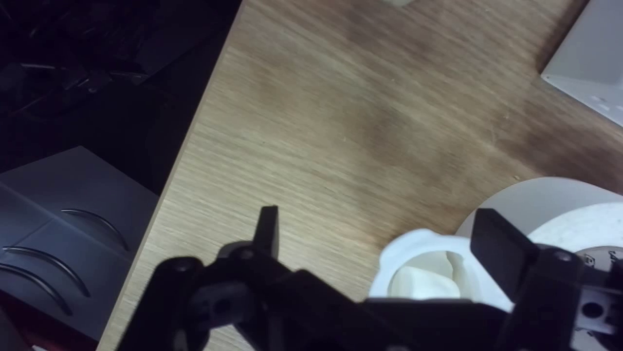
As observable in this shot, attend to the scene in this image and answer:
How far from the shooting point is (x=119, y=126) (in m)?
0.898

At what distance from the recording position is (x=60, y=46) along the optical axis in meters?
0.239

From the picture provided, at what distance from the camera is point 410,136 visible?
0.227 m

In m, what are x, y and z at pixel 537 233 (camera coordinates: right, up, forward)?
(0.127, -0.032, 0.201)

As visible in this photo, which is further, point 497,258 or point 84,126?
point 84,126

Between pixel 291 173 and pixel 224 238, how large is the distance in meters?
0.064

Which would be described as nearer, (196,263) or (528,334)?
(528,334)

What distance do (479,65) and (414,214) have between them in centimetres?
10.2

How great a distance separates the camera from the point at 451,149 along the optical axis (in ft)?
0.758

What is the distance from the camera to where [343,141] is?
225mm

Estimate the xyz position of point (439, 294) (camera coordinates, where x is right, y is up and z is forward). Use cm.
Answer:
(7.1, -6.5, 19.8)

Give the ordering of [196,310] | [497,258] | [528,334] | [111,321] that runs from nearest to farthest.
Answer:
[528,334], [196,310], [497,258], [111,321]

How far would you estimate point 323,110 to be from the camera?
218 mm

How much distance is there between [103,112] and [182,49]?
0.255 metres

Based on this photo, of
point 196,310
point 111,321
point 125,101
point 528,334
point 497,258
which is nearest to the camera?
point 528,334

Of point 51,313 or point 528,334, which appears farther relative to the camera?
point 51,313

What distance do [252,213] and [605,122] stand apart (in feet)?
0.777

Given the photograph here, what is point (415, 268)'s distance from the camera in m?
0.202

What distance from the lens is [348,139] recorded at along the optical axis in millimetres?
225

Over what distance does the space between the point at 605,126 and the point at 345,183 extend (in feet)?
0.569

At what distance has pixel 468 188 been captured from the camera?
24.0cm

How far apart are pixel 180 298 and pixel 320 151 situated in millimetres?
146

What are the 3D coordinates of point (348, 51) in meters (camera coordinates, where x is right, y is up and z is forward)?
(0.021, 0.073, 0.209)
